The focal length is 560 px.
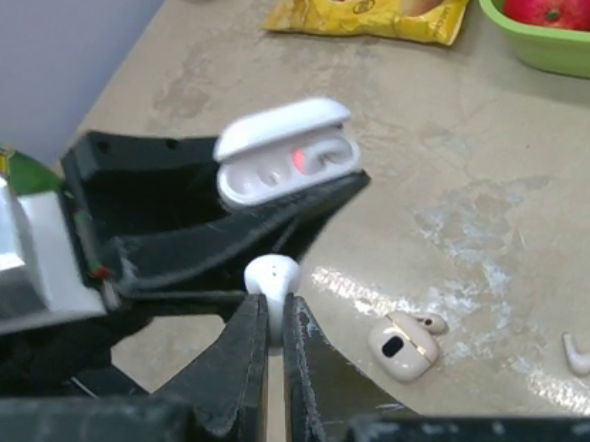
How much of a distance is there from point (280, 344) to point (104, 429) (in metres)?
0.11

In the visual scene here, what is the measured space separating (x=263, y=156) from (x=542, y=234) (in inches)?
11.77

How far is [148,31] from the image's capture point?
2.558 feet

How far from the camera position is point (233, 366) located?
0.305ft

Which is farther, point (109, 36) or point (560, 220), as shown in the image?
point (109, 36)

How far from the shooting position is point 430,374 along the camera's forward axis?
0.44 meters

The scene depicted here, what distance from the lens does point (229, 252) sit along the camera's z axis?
23.6 centimetres

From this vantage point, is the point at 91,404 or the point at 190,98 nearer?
the point at 91,404

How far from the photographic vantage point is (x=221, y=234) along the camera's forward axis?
239 mm

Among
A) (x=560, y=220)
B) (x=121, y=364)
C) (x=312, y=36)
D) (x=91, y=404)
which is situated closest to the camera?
(x=91, y=404)

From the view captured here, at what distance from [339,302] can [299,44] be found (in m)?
0.32

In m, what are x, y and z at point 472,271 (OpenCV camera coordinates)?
(0.147, 0.042, 0.464)

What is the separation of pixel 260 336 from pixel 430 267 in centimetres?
38.9

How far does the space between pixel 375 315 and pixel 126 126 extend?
0.42m

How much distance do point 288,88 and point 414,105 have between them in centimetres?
15.0

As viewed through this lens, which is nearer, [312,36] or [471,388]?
[471,388]

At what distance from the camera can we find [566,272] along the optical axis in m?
0.43

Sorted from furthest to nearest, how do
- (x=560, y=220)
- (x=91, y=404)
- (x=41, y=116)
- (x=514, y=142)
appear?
1. (x=41, y=116)
2. (x=514, y=142)
3. (x=560, y=220)
4. (x=91, y=404)

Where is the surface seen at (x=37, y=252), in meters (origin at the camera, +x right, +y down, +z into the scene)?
(-0.099, 0.012, 0.212)

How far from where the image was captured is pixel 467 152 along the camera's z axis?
511mm

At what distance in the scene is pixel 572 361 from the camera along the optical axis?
398mm

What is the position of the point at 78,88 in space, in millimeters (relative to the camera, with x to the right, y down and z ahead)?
(-300, -183, 770)

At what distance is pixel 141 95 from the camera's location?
72.6 cm
